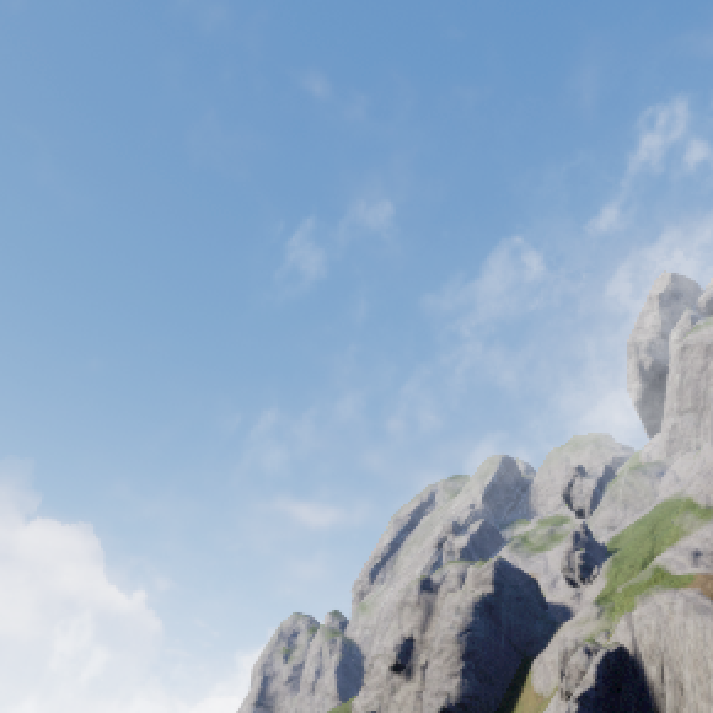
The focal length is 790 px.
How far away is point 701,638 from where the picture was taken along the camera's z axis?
5785 cm

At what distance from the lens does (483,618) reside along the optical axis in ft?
257

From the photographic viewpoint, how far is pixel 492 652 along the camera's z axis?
3042 inches

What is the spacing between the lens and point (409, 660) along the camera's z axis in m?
78.3
